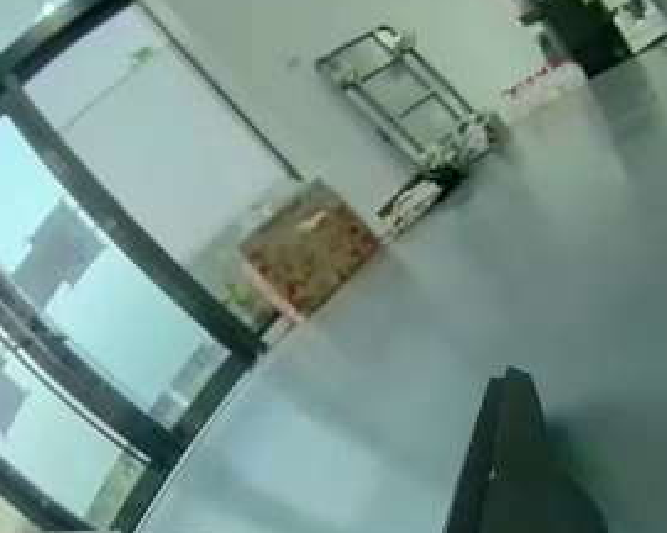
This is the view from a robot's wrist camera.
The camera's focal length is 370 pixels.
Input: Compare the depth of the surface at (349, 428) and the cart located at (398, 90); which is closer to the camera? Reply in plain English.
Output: Between the surface at (349, 428) and the cart located at (398, 90), the lens is nearest to the surface at (349, 428).
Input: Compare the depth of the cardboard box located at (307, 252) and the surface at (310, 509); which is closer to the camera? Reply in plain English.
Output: Between the cardboard box located at (307, 252) and the surface at (310, 509), the lens is nearest to the surface at (310, 509).
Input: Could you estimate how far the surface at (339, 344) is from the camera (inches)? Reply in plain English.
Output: The camera is separated from the surface at (339, 344) by 35.1 in.
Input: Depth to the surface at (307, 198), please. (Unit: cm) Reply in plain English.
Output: The estimated depth of the surface at (307, 198) from the camera is 210.2 cm.
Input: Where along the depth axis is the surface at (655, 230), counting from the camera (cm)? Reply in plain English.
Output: The camera sees the surface at (655, 230) at a depth of 26.7 cm.
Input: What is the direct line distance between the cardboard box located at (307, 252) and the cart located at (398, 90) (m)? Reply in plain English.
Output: From the cardboard box located at (307, 252) to the cart located at (398, 90) it is 1.210 m.
